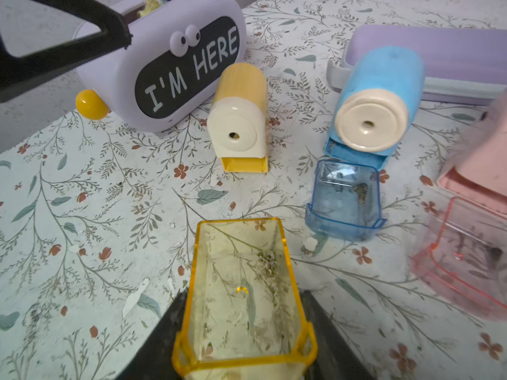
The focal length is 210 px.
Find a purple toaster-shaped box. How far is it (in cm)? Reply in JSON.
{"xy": [474, 61], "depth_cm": 21.3}
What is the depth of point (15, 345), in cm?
17.1
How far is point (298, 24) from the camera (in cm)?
38.2
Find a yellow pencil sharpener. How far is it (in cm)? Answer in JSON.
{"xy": [238, 111], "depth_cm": 15.6}
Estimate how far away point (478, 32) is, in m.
0.23
